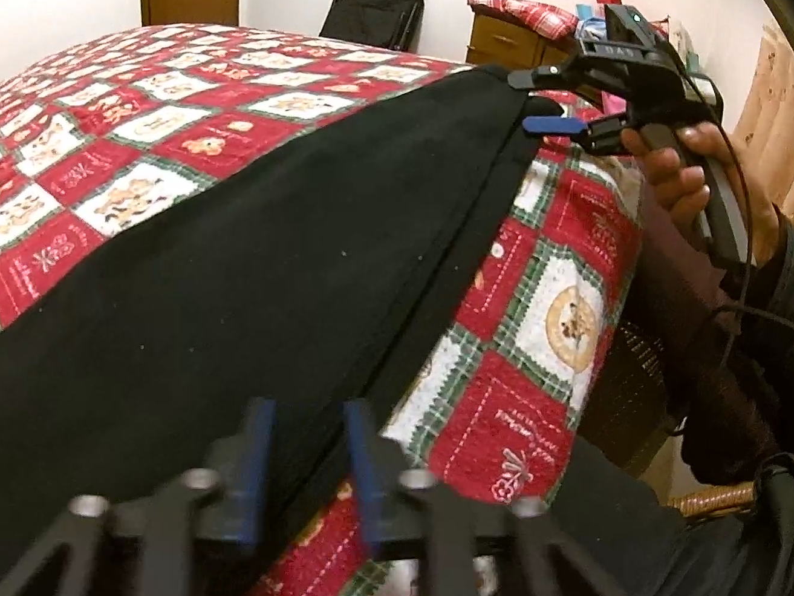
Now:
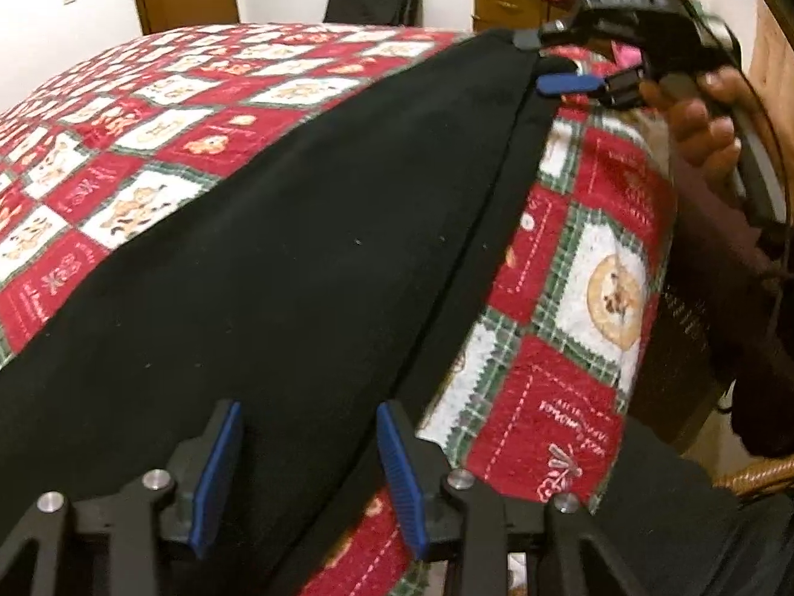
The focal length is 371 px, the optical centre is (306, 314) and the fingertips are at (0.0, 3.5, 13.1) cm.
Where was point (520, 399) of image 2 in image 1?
[479, 406]
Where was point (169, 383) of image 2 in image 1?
[163, 367]
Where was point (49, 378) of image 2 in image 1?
[43, 353]
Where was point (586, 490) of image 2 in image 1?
[536, 494]
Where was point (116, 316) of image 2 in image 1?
[112, 298]
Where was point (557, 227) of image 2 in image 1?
[524, 257]
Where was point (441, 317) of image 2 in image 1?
[412, 328]
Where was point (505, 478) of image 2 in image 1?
[463, 476]
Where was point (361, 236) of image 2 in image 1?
[347, 249]
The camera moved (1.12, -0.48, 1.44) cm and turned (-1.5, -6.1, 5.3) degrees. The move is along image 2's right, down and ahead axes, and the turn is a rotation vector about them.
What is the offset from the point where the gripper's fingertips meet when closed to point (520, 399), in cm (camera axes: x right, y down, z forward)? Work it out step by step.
Match in image 1: (479, 406)
Lens distortion: too large to triangulate
Estimated depth ≈ 13.5 cm
Right of the camera ≈ 9.0 cm
Down from the camera ≈ 3.6 cm
From the fingertips = (right, down, depth) - fingertips = (9.0, 3.6, 13.5) - (0.0, 3.5, 13.1) = (9.0, 0.1, 0.4) cm
Between the fingers? no
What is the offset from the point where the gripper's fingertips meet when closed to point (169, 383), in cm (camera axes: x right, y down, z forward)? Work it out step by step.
Match in image 1: (163, 367)
Lens distortion: small
With the camera's turn undone = (163, 367) rotated by (1.5, 6.1, -5.3) degrees = (212, 366)
Shift in x = 212 - 169 = 43 px
Pixels from centre = 212 - 306 = -94 px
Depth = (focal length × move right - pixels from centre × move ahead) / shift = (371 × 1.12 - (-94) × 1.44) / 43 = (415.52 - (-135.36)) / 43 = 550.88 / 43 = 12.8 cm
Right of the camera ≈ -5.1 cm
Down from the camera ≈ 2.5 cm
From the fingertips = (right, down, depth) - fingertips = (-5.1, 2.5, 12.8) - (0.0, 3.5, 13.1) = (-5.1, -1.0, -0.3) cm
Between the fingers? no
